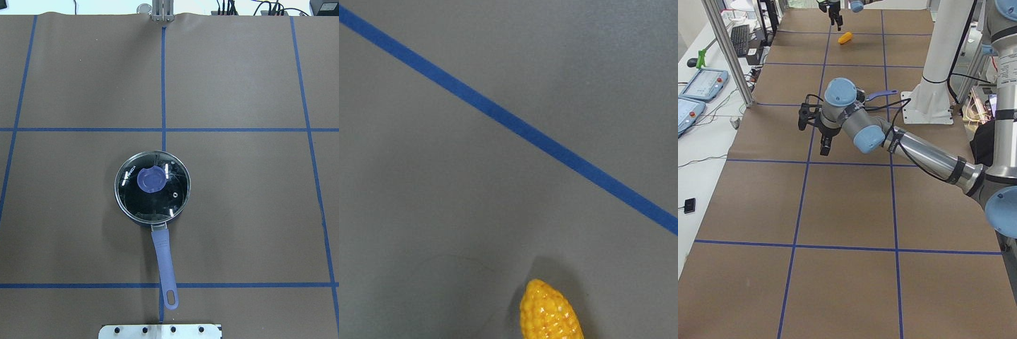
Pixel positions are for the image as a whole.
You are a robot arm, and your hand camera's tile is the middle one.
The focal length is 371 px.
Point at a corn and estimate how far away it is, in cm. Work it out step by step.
Pixel: (551, 315)
Endpoints: (520, 308), (573, 308)
Apparent span = 573 - 520 = 53 px
Physical span ≈ 3.2 cm
Distance from the camera = focal length × physical span / apparent span = 371 × 3.2 / 53 = 22.4 cm
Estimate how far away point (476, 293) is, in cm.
25.2
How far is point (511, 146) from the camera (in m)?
0.250
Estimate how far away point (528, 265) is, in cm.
25.1
